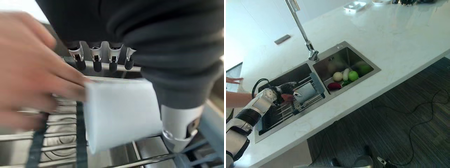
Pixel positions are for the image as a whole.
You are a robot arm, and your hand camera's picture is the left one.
deeper of the surface at column 195, row 135 and the surface at column 33, row 137 - the surface at column 195, row 135
sensor-to-surface at column 160, row 51 distance - 0.056 metres
the surface at column 211, row 39 camera distance - 0.047 metres
camera-to-surface at column 196, row 133 distance - 0.145 metres
sensor-to-surface at column 14, row 70 distance - 0.074 metres
the surface at column 52, row 99 z-depth - 0.095 metres
